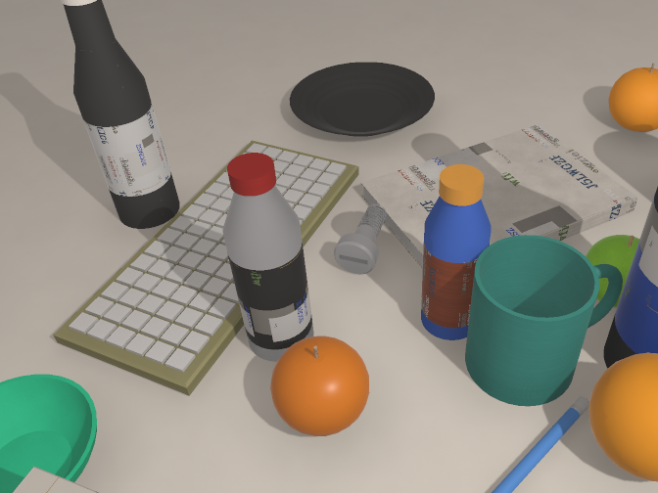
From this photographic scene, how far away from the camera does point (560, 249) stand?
46.5cm

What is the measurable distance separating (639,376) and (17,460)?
16.48 inches

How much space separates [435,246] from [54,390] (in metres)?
0.291

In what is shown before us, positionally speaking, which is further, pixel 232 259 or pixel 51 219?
pixel 51 219

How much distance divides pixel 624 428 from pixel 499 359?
0.298 ft

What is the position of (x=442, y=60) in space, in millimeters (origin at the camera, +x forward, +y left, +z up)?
(874, -151, 248)

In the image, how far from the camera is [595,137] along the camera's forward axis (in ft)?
2.362

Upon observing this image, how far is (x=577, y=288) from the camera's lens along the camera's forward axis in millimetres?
467

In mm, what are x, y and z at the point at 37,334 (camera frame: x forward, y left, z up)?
(561, 240, -72)

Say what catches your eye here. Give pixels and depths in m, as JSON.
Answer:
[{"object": "bolt", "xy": [360, 244], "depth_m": 0.561}, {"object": "book", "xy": [514, 190], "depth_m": 0.634}, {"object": "bottle", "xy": [452, 251], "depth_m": 0.460}]

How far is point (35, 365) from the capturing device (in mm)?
537

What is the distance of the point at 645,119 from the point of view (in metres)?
0.687

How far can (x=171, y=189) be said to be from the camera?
0.652 meters

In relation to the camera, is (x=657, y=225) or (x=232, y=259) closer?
(x=657, y=225)

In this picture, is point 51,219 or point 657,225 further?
point 51,219

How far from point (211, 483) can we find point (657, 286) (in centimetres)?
31.9

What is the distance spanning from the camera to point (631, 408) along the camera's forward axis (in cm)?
39.2

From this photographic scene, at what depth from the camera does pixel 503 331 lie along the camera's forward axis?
432 mm
